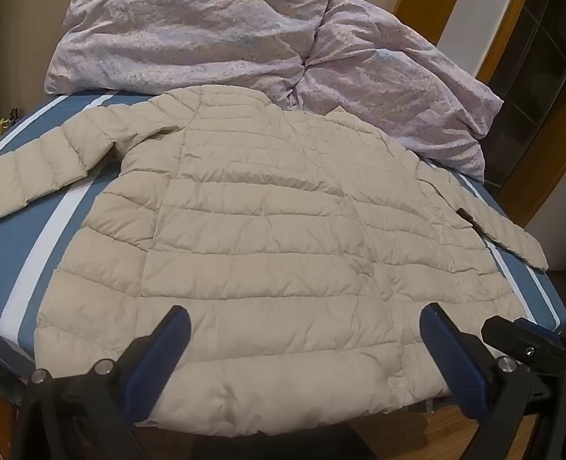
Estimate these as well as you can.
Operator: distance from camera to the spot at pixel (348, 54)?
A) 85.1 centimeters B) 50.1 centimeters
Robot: B)
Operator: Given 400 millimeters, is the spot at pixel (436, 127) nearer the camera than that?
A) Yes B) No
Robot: B)
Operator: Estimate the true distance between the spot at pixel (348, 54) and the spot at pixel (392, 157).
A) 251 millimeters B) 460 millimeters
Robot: A)
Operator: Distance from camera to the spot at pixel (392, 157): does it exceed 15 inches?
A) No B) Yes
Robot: B)
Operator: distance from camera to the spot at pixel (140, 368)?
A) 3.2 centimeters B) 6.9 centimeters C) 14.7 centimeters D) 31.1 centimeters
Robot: B)
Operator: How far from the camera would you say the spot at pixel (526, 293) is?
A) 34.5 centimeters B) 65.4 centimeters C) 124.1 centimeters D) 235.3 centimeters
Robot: A)
